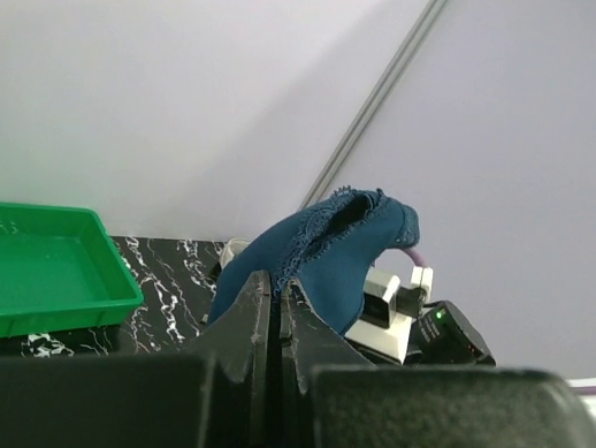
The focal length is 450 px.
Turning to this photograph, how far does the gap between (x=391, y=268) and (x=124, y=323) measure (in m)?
0.583

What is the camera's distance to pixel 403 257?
100.8 cm

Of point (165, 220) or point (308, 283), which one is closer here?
point (308, 283)

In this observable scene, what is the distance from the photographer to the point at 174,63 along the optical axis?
741 millimetres

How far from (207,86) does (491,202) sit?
0.590 meters

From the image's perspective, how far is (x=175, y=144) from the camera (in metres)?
0.848

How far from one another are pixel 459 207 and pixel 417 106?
0.253 metres

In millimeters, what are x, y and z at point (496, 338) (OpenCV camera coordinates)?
(383, 220, 869)

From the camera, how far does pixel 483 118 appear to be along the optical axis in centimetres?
91.6

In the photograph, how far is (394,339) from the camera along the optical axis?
1.070ft

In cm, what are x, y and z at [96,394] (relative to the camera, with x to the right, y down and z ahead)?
(-1.5, 1.3, 3.3)

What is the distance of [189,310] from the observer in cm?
83.3

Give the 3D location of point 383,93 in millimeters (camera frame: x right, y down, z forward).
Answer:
(201, -306, 1063)

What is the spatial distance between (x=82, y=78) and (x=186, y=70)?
0.171 meters

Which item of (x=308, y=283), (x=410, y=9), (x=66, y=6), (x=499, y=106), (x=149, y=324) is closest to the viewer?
(x=308, y=283)

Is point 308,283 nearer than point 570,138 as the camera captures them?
Yes

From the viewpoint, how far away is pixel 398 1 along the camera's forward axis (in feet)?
3.085

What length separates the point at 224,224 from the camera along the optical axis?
1078 mm

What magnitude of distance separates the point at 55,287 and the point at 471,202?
78.5 centimetres

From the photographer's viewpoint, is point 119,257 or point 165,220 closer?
point 119,257

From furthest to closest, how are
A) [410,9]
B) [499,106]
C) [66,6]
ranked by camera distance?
[410,9]
[499,106]
[66,6]

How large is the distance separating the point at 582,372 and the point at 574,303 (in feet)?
0.386

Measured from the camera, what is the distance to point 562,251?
80.7 cm
